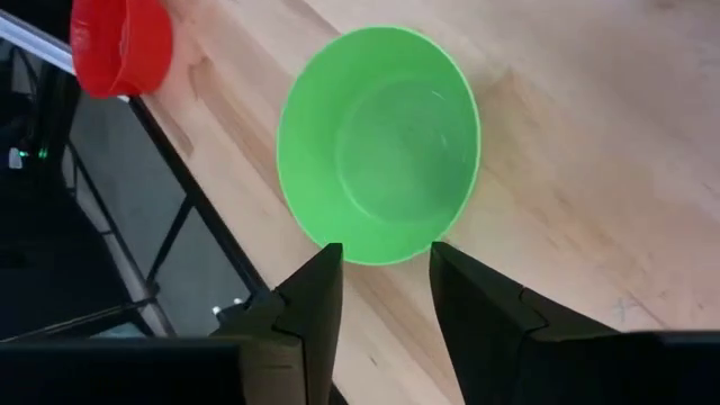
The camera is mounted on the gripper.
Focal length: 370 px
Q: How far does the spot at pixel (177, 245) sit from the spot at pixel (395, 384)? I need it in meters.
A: 1.933
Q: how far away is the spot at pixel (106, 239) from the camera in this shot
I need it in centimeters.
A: 235.8
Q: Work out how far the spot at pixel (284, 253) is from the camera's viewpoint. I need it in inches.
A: 11.2
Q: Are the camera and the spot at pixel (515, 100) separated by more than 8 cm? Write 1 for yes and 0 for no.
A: 1
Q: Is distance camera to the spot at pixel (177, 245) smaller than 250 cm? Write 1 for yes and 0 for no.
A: 1
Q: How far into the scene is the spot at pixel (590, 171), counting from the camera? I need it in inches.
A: 6.7
